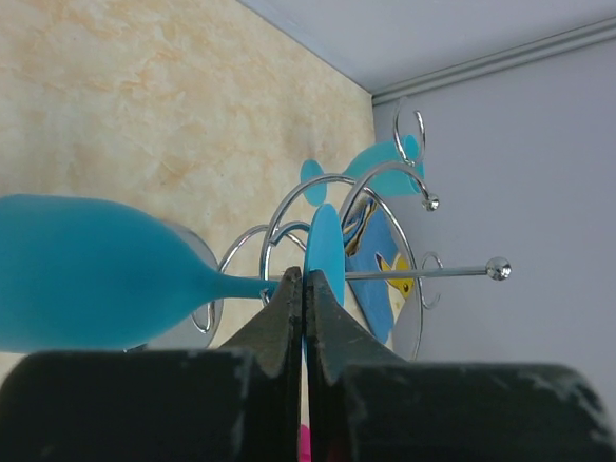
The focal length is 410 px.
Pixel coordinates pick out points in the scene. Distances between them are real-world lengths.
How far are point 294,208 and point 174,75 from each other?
249 millimetres

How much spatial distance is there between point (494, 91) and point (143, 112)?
0.69 m

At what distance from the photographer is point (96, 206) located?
19.5 cm

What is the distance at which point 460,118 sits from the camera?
0.84m

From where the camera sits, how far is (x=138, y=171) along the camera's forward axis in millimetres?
391

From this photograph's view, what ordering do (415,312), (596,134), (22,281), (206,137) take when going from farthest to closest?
(415,312) → (596,134) → (206,137) → (22,281)

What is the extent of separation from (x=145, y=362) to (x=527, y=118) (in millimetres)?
887

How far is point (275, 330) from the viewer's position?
0.294 ft

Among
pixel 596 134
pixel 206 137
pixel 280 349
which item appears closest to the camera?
pixel 280 349

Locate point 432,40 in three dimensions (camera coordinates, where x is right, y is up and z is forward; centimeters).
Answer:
(22.1, 33.7, 72.1)

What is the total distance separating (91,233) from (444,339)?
2.667ft

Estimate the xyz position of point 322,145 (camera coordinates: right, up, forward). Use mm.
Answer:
(24, 145, 694)

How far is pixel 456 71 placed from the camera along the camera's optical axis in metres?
0.83

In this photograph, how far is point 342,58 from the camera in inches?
29.80

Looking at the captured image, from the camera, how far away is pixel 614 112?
0.70 m

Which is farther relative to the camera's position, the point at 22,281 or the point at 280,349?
the point at 22,281

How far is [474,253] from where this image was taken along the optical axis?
831mm

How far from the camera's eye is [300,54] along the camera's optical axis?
2.177ft

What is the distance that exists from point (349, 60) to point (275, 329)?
0.77m

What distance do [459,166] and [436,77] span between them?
19.0 centimetres

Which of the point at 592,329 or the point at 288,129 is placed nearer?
the point at 288,129

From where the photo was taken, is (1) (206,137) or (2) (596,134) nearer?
(1) (206,137)

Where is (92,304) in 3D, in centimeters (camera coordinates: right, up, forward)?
(-8.8, -3.0, 16.7)
